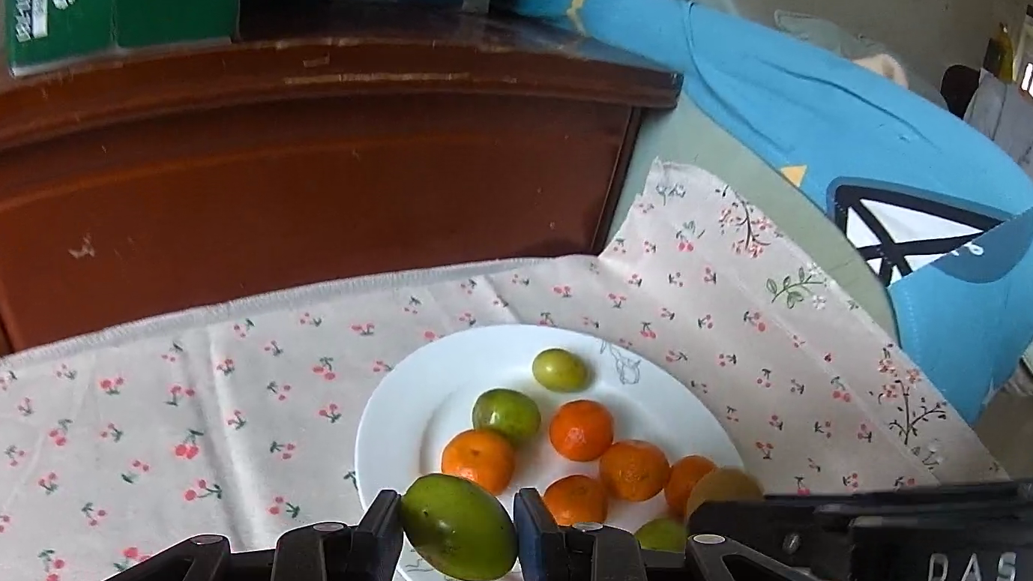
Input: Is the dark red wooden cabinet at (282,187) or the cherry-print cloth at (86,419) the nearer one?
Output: That would be the cherry-print cloth.
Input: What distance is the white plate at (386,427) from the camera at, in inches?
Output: The white plate at (386,427) sits about 10.5 in away.
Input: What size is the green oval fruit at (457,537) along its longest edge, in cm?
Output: It's about 3.5 cm long.
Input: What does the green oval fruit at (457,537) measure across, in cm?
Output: 2.4 cm wide.
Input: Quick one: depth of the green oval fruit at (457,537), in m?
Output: About 0.138 m from the camera.
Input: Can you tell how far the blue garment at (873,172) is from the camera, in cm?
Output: It's about 25.2 cm away.
